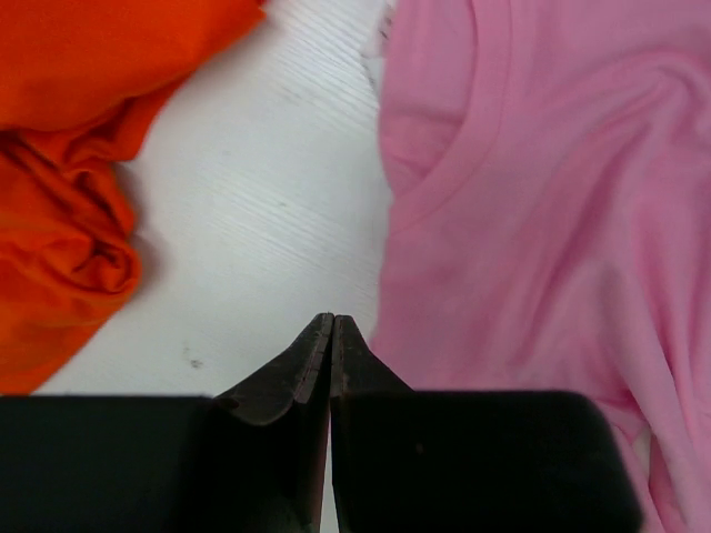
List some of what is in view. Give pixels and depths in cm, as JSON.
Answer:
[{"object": "neckline", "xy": [461, 167], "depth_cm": 24.5}]

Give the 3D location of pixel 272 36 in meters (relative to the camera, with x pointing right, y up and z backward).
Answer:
(-0.044, 0.131, -0.238)

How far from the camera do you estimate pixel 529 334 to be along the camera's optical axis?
272mm

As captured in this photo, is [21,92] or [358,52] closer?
[21,92]

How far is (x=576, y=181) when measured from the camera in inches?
9.54

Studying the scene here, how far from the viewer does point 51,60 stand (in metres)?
0.197

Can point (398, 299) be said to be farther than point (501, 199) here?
Yes

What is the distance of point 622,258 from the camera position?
0.828ft

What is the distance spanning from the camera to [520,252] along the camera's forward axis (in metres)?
0.257

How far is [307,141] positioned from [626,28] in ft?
0.575

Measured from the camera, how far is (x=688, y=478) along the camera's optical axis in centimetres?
29.3

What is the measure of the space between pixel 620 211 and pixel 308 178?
18.1 centimetres

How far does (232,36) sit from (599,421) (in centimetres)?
23.4

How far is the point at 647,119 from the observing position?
0.752 ft

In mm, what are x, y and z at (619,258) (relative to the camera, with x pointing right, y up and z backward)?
(157, 9, -253)

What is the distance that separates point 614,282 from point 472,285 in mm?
84

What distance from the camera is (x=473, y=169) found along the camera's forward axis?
0.245 meters

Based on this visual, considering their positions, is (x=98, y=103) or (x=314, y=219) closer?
(x=98, y=103)
